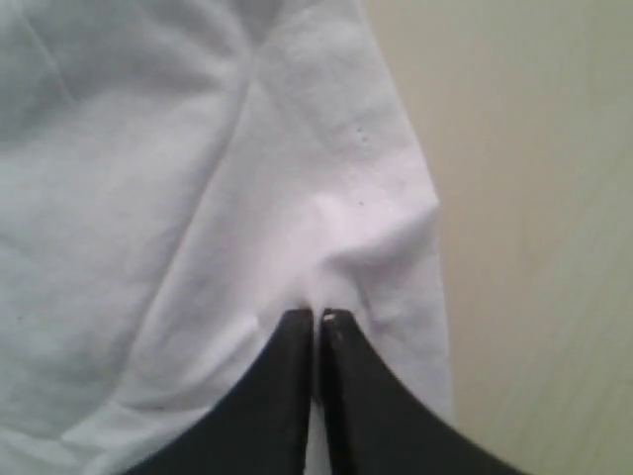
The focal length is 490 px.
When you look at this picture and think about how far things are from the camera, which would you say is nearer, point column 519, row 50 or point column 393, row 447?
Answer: point column 393, row 447
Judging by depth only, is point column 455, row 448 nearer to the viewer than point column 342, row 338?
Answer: yes
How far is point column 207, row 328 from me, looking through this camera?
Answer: 5.2 inches
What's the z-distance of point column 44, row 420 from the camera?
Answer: 5.3 inches
